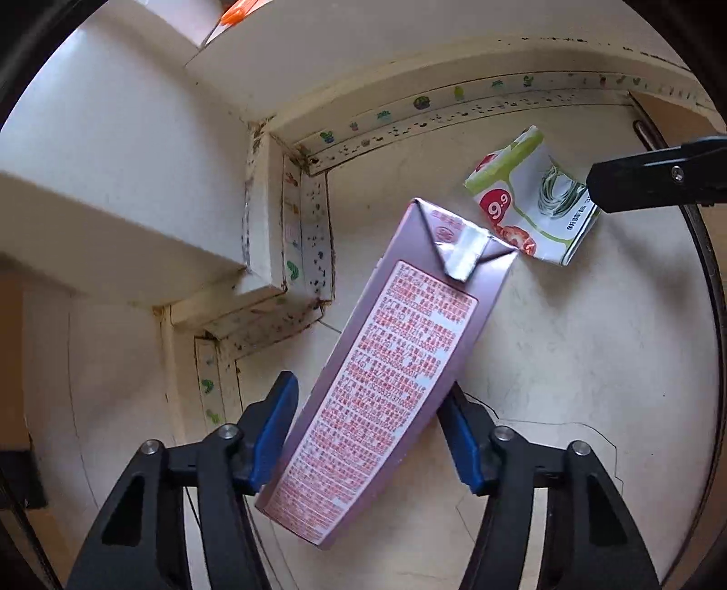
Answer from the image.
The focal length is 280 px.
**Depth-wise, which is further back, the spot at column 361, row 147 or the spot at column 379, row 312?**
The spot at column 361, row 147

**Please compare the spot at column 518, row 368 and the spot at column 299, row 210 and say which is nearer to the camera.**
The spot at column 518, row 368

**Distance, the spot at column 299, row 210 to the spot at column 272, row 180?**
2.0 centimeters

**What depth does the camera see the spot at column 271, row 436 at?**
7.4 centimeters

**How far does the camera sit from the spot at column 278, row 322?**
13.3 centimeters

